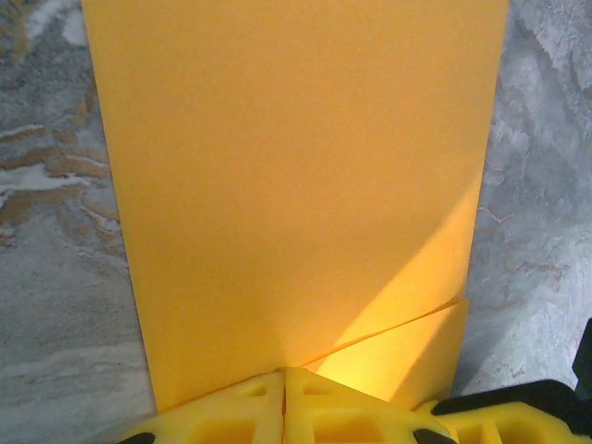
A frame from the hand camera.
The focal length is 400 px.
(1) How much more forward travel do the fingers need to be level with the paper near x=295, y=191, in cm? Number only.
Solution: 0.9
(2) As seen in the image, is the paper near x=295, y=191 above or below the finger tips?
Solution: above
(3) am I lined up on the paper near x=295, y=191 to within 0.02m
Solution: no
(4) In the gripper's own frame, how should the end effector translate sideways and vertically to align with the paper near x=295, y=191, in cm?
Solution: right by 0.3 / up by 4.6
